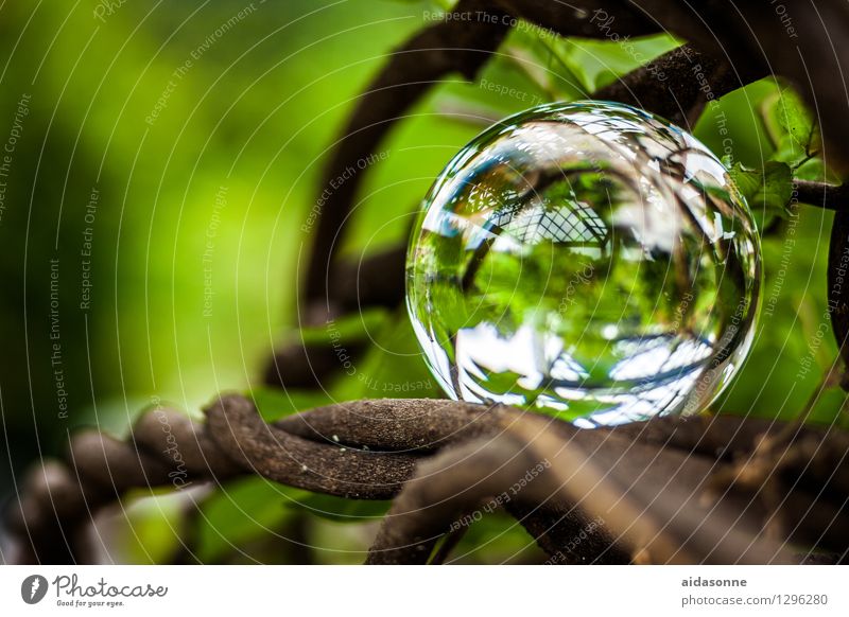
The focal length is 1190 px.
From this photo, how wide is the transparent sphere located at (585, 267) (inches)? 3.1 in
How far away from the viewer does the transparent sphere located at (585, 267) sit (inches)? 10.5 in
